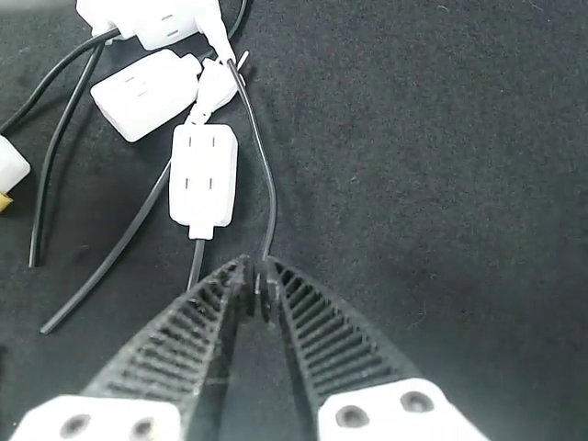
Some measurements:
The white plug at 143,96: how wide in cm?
3.4
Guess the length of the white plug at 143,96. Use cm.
5.6
